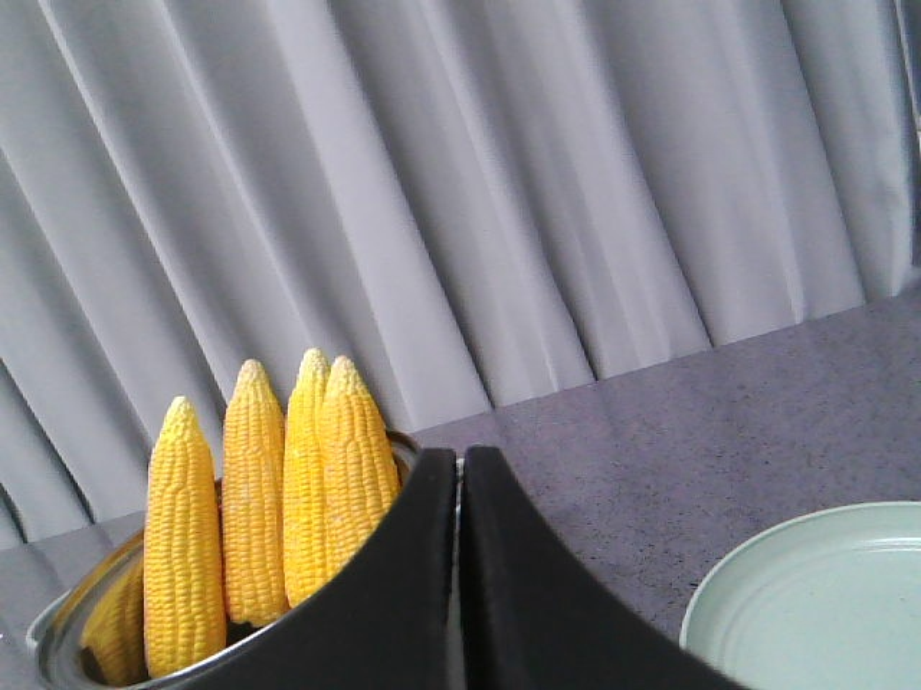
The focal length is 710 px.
The approach-axis offset between the TCP and the corn located at 183,582 is 0.260 metres.
The approach-axis offset between the TCP and the light green plate is 0.199 metres.
Relative to the end effector, the corn located at 183,582 falls on the left.
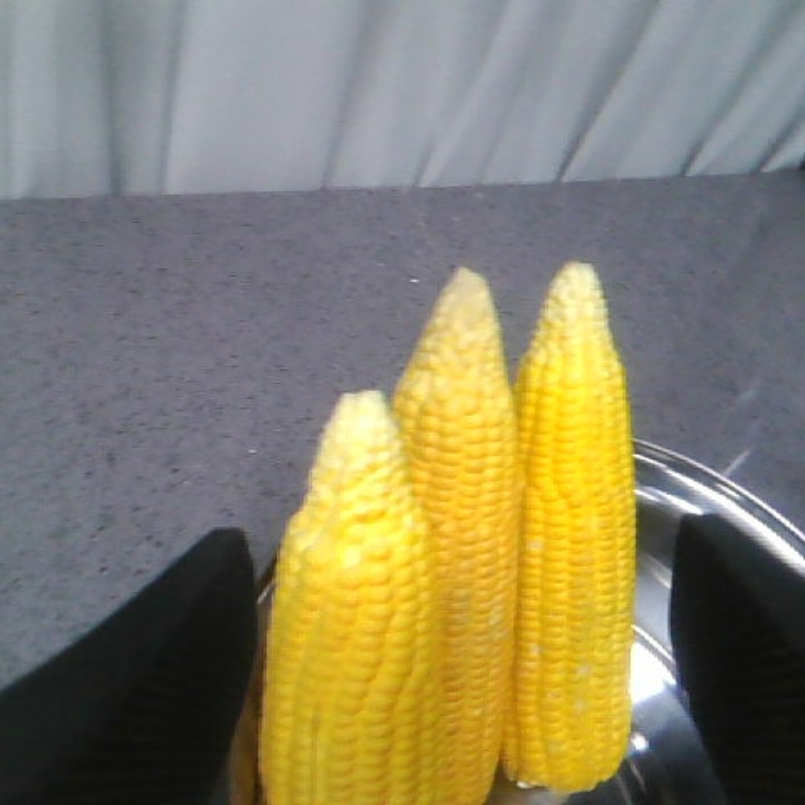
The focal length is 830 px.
The approach-axis offset between the TCP and the corn located at 353,725 is 0.057 metres.
Relative to the end effector, the corn located at 353,725 falls on the left.
